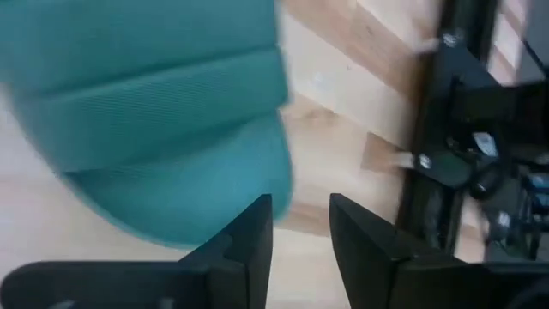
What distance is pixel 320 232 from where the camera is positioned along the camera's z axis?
0.197 meters

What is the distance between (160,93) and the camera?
0.098m

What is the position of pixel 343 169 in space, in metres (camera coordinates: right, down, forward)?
(0.051, 0.010, 0.208)

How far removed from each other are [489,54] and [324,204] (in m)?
0.239

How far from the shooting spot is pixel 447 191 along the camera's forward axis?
0.239 metres

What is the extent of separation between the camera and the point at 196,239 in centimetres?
14.4

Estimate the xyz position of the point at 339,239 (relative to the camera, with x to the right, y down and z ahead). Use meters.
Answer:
(0.021, 0.028, 0.092)

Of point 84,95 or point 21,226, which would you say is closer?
point 84,95

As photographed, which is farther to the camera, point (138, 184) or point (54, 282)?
point (138, 184)

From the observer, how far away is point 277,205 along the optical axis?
0.566 feet

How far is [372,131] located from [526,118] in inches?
3.97

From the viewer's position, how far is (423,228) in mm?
227

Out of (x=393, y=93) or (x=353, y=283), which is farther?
(x=393, y=93)

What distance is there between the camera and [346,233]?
86 millimetres

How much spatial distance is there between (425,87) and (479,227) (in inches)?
7.35

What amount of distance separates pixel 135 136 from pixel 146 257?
69mm

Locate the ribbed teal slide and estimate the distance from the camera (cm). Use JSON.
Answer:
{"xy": [154, 112], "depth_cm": 9.9}

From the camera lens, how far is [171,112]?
101 mm
